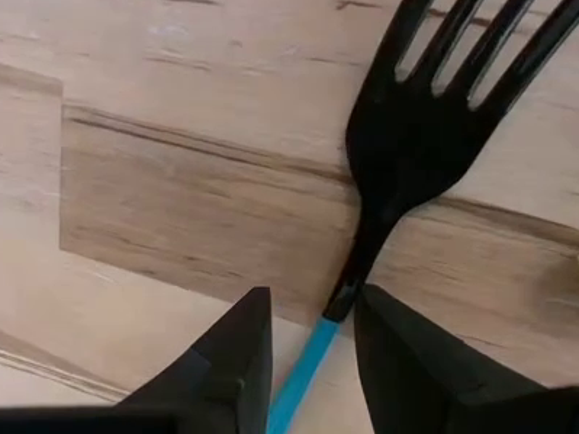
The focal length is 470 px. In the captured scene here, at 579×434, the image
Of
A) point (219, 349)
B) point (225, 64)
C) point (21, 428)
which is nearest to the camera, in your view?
point (21, 428)

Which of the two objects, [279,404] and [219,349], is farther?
[279,404]

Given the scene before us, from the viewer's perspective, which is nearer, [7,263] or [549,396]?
[549,396]

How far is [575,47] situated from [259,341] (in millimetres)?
74

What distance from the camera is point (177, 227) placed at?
0.110m

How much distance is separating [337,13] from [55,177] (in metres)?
0.073

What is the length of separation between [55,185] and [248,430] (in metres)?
0.076

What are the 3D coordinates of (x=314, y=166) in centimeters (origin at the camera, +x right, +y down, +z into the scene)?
(0.5, -1.1, 9.9)

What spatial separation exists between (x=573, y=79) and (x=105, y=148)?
0.308ft

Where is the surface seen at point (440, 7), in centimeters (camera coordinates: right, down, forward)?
(2.6, -3.6, 8.4)

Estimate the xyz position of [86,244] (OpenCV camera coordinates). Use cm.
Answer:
(-5.1, 0.7, 11.5)

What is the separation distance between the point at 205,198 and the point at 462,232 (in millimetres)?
56

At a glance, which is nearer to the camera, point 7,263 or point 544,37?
point 544,37

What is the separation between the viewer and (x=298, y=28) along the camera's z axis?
0.088 meters

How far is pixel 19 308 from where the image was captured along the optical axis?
0.128 m

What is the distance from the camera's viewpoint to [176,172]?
4.07 inches

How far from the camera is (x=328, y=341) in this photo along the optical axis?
0.118m

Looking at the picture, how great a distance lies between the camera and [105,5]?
9.0 centimetres

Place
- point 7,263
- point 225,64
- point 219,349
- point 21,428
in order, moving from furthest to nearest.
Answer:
1. point 7,263
2. point 225,64
3. point 219,349
4. point 21,428

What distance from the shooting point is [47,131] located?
0.338ft

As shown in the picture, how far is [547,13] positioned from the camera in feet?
0.270

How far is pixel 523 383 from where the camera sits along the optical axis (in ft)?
0.208
